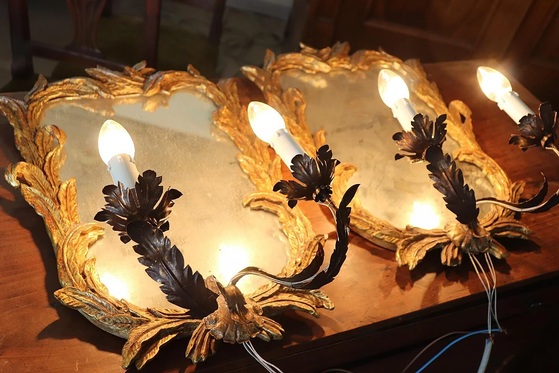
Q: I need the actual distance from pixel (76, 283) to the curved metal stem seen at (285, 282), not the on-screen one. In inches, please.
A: Roughly 8.0 inches in a straight line.
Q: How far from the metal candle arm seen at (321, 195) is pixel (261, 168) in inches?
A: Approximately 6.9 inches.
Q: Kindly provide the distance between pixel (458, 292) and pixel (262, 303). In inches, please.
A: Best guess: 9.1 inches.
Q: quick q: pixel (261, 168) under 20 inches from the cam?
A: no
